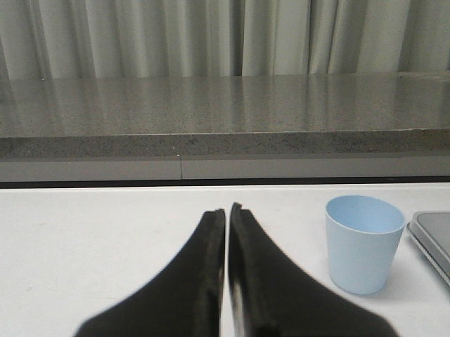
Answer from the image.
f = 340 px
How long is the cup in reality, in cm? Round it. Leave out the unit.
10
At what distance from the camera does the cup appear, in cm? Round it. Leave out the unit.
39
